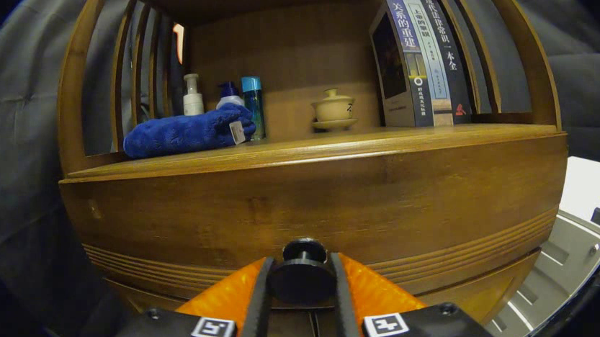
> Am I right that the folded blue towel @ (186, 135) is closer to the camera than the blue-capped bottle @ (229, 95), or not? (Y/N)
Y
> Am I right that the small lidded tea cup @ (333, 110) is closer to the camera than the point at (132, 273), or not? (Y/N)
N
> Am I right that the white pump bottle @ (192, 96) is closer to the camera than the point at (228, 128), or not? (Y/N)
N
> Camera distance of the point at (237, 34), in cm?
about 47.1 centimeters
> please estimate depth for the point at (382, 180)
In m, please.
about 0.144 meters
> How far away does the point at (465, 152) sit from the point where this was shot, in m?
about 0.139 meters
